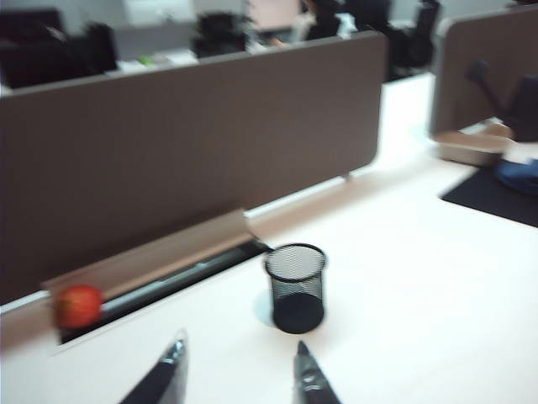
Q1. The black basket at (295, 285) sideways from the fingers: how far, in cm? Answer in a sentence.
A1. To line the gripper up with the black basket, it needs to move 3 cm to the right.

Q2. Approach-axis distance from fingertips to the black basket, please. (Unit: cm) Answer in a sentence.
A2. Along the tool axis, the black basket sits beyond the tool tip by 32 cm.

